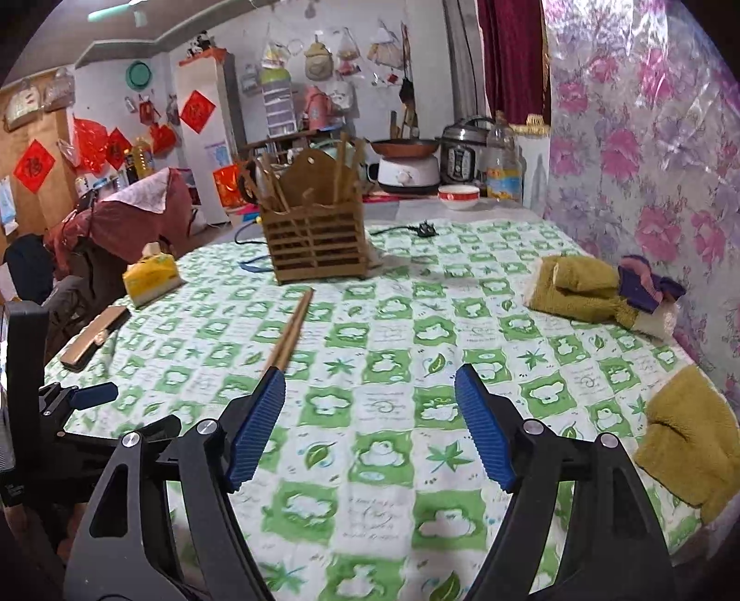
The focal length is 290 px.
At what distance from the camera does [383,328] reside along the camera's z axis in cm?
30.8

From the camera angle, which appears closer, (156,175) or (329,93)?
(156,175)

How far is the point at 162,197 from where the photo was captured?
1.47 metres

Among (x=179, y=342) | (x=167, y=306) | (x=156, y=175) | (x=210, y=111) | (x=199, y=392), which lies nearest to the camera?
(x=199, y=392)

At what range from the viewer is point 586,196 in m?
0.49

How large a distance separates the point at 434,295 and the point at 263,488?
28.6 cm

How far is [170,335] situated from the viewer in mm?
329

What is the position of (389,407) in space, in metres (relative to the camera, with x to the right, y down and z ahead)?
(0.015, 0.089, 0.214)

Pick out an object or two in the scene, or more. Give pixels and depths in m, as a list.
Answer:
- chopsticks (292, 331): 0.322 m
- holder (315, 245): 0.405 m

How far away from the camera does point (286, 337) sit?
0.31 metres

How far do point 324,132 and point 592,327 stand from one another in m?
2.23

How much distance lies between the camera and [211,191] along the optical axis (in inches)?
91.74

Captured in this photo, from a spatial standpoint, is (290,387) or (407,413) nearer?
(407,413)

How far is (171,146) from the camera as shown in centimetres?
218.1

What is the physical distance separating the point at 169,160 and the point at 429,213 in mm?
3132

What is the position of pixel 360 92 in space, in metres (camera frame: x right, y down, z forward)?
(-0.082, -1.765, 2.015)

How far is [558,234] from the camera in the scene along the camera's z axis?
20.00 inches

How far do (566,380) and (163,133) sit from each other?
342.9 cm
